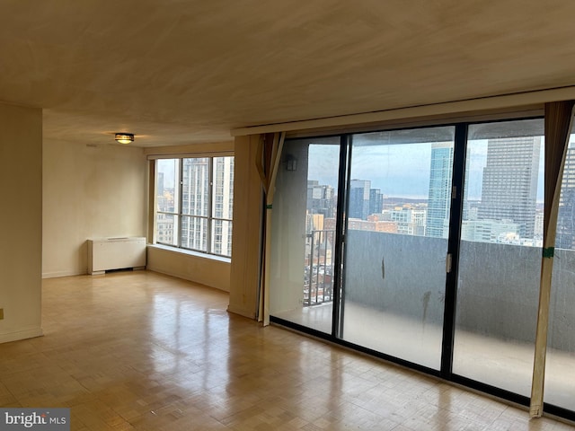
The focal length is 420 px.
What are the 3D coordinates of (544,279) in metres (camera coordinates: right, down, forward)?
(1.85, 0.46, 2.99)

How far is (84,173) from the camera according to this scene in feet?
24.1

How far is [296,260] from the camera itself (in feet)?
16.0

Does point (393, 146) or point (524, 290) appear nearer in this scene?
point (524, 290)

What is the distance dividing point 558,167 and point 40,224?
4644 mm

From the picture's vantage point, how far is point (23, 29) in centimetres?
201

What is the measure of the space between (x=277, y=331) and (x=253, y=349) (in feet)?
2.11

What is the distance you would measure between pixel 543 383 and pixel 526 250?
966 millimetres

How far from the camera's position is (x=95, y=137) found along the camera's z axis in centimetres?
654

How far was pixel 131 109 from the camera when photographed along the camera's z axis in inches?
157

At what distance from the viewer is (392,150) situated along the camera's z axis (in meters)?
3.97

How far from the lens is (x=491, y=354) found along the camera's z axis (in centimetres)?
337

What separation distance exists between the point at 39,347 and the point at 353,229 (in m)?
3.28

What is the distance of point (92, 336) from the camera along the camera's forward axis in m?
4.38

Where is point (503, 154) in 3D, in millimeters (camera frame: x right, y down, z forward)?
(1707, -479, 3295)

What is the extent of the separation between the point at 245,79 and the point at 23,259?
3.04 metres

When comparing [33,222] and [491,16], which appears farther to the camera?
[33,222]

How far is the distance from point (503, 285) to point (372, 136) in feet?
5.90

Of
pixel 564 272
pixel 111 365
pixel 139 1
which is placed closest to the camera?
pixel 139 1

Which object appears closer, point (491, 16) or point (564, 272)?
point (491, 16)

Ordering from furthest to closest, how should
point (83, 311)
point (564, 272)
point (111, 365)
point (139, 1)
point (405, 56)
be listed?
point (83, 311) → point (111, 365) → point (564, 272) → point (405, 56) → point (139, 1)

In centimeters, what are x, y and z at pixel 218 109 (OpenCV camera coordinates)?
(-65, -99, 392)

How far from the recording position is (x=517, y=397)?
10.6ft
